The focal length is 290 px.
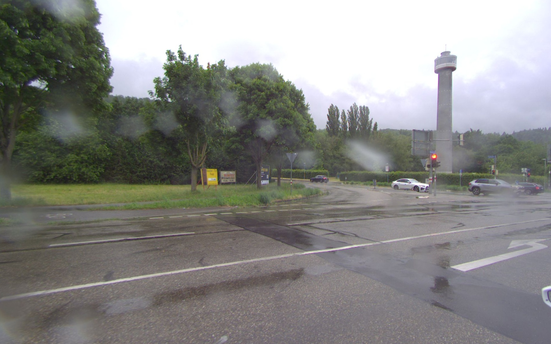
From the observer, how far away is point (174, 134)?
1729 cm

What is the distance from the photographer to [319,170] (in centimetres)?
7833

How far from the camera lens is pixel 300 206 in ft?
67.2

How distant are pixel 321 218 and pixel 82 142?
37.4 metres

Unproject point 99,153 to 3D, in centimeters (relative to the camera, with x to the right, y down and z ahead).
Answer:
(-2401, -244, 3951)

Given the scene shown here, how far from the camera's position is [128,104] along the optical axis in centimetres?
4259

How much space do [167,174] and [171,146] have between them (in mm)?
26385

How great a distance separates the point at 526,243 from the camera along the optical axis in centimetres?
625

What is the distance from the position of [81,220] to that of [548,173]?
209ft

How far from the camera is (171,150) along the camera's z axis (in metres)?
18.4

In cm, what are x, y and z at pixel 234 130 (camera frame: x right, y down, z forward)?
(-370, -357, 2617)

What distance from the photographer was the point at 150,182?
40643 mm

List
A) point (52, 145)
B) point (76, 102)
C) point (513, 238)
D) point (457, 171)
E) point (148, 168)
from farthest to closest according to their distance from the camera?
point (457, 171) → point (148, 168) → point (52, 145) → point (76, 102) → point (513, 238)

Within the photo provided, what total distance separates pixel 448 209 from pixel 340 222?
7.26 metres

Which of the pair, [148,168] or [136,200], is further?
[148,168]

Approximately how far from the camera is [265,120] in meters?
25.1

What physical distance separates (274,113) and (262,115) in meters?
1.06

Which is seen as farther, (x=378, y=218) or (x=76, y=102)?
(x=76, y=102)

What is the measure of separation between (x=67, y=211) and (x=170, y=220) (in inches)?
150

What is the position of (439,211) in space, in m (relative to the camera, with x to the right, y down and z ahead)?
(7.13, 1.66, 12.49)

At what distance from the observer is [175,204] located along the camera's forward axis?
1323cm

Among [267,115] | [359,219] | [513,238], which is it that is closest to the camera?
[513,238]

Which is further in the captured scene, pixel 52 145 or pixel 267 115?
pixel 52 145
